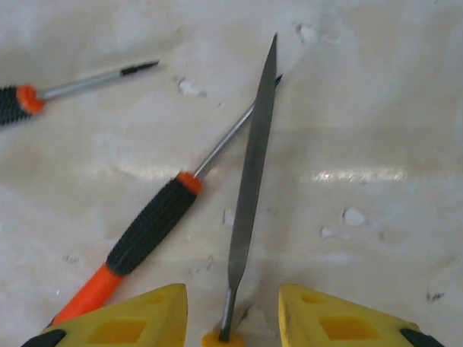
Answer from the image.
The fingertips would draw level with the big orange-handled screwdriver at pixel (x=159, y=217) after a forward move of 2.5 cm.
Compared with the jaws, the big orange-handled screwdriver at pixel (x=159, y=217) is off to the left.
